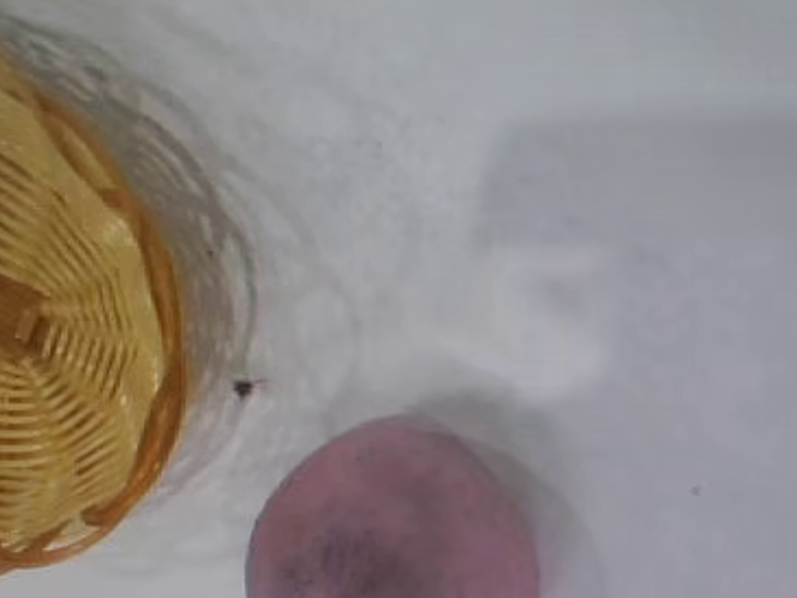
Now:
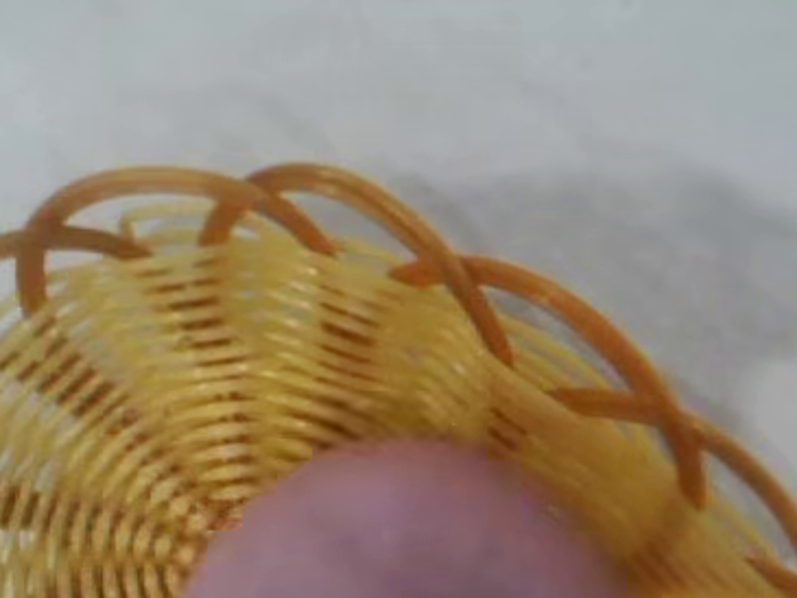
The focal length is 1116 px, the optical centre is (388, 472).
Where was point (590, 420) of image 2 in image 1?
out of view
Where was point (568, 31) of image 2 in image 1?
out of view
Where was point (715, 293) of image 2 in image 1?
out of view
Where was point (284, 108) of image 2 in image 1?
out of view
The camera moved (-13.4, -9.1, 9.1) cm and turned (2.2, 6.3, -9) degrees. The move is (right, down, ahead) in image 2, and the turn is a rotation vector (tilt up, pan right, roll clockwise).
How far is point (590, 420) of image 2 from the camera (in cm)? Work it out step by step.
In image 1: out of view, so can't triangulate
Depth: about 13.3 cm
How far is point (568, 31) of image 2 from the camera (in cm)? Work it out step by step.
In image 1: out of view, so can't triangulate
Depth: about 16.4 cm
